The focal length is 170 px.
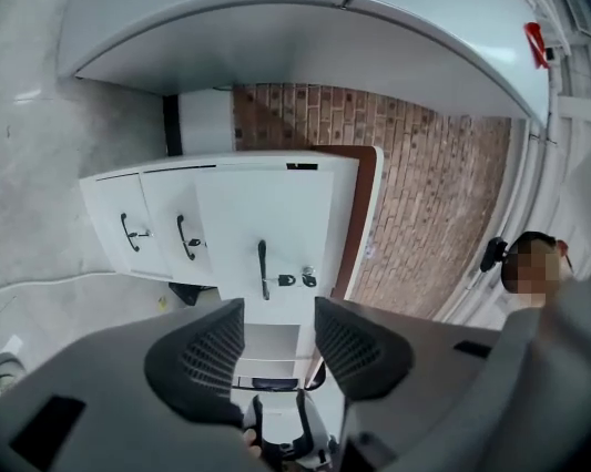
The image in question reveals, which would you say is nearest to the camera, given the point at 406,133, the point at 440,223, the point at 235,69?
the point at 235,69

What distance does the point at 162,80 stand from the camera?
335 millimetres

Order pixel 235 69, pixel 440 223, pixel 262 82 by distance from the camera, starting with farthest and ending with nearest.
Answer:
pixel 440 223 > pixel 262 82 > pixel 235 69

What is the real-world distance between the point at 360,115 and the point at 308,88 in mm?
289

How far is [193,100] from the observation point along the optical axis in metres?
0.554

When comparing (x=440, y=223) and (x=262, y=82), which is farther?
(x=440, y=223)

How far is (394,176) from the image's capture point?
84.9 centimetres

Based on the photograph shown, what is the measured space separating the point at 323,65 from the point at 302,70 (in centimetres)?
8.7

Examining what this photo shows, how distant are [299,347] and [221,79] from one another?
114.0 cm

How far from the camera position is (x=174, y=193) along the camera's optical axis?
0.907 feet

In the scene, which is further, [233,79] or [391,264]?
[391,264]

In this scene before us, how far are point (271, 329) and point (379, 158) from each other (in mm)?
861

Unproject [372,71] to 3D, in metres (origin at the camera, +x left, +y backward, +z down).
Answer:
(-0.263, -0.372, -0.526)

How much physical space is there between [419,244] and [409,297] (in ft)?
2.093

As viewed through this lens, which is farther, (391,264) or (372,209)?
(391,264)

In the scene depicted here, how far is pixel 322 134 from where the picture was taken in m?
0.722

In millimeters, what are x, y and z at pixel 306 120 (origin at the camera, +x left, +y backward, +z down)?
(-60, -683, -546)

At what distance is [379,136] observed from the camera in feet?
2.413

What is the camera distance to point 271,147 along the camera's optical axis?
2.429 ft

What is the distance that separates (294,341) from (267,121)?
106.4cm

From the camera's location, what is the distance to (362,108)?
66.1cm

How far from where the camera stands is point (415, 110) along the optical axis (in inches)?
26.00

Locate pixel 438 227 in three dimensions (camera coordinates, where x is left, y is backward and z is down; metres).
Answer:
(-1.067, -1.055, -0.035)
